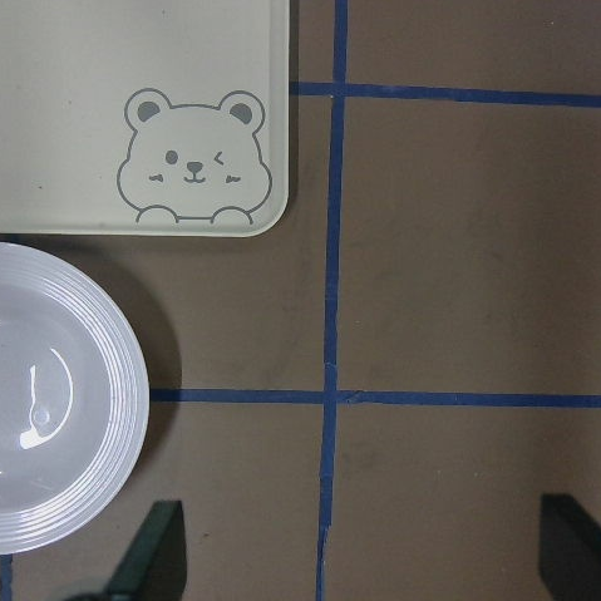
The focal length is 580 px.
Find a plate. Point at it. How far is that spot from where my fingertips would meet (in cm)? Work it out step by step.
Where the fingertips would meet: at (357, 510), depth ≈ 16.0 cm
Plate: at (18, 402), depth ≈ 44.1 cm
Ahead = object depth − fingertip depth = 44.1 − 16.0 = 28.1 cm
Right of the fingertips ≈ -23.6 cm
Down from the fingertips ≈ 2.0 cm
Distance = √(ahead² + right² + down²) = √(28.1² + (-23.6)² + 2.0²) = 36.8 cm
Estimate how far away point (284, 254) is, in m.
0.45
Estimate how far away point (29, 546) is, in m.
0.42
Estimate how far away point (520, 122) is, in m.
0.46
